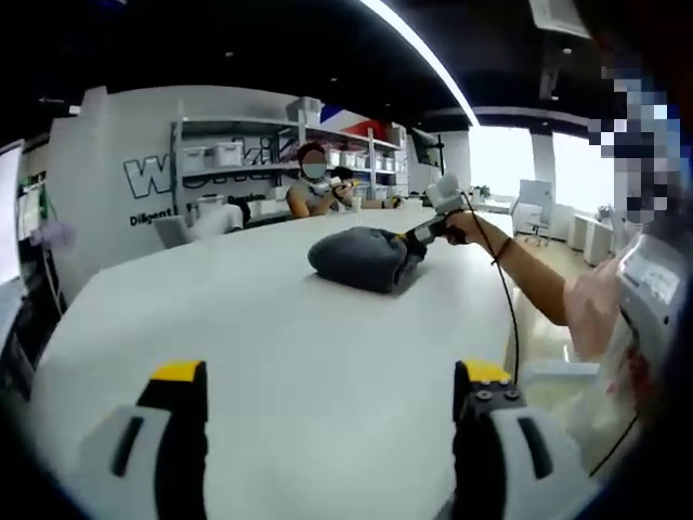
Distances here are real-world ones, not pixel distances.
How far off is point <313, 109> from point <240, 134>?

1036 mm

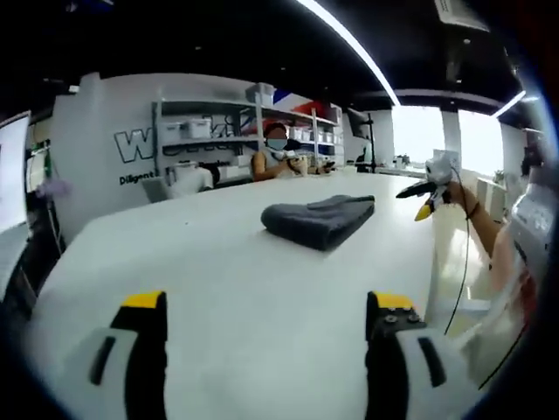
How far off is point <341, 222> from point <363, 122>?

2106 mm

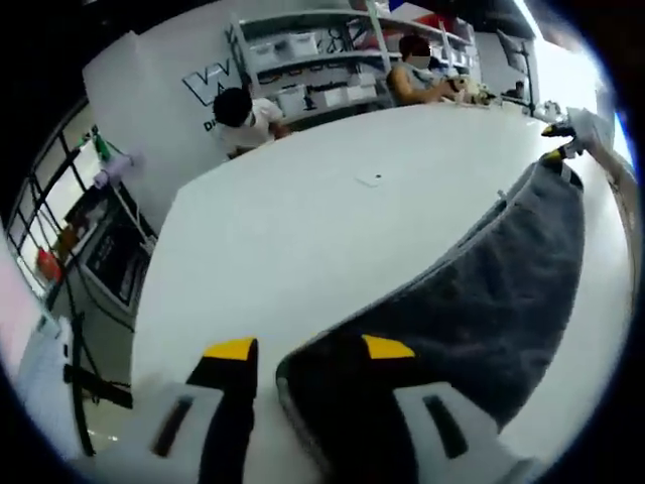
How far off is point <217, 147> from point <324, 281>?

2419 mm

